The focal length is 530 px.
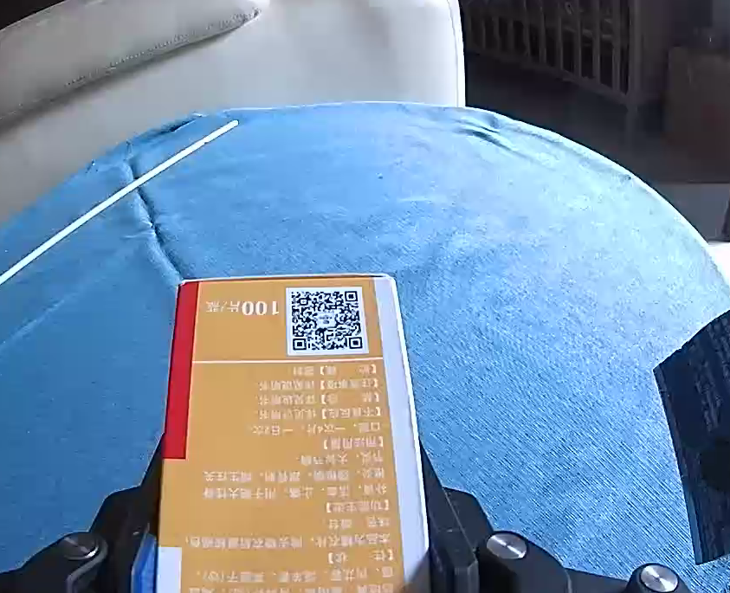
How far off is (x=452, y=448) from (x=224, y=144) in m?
0.547

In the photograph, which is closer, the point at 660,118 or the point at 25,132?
the point at 25,132

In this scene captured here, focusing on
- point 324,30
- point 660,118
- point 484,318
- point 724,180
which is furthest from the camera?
point 660,118

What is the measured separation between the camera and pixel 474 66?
2.545 metres

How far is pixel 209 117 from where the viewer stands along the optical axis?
0.758 meters

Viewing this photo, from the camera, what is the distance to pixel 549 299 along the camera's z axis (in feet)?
1.237

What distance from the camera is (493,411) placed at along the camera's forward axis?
0.309 m

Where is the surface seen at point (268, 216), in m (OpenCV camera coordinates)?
(-0.095, -0.079, 0.514)

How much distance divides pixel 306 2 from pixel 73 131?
422mm

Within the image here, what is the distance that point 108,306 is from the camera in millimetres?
436

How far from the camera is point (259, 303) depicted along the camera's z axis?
0.104 m

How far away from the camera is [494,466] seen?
28.0cm

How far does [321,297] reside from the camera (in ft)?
0.348

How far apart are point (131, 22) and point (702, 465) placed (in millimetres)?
781

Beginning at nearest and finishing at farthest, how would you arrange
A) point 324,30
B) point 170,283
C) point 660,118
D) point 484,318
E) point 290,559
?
point 290,559 < point 484,318 < point 170,283 < point 324,30 < point 660,118

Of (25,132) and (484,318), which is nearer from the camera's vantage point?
(484,318)

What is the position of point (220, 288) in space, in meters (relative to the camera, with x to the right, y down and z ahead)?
(-0.029, -0.002, 0.104)

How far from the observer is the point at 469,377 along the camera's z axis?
1.085ft

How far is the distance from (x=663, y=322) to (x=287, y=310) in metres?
0.336

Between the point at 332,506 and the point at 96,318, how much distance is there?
0.411m

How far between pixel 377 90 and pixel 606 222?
54.0cm

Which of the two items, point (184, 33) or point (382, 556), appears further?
point (184, 33)

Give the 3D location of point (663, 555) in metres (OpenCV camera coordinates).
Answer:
(0.161, 0.130, 0.220)
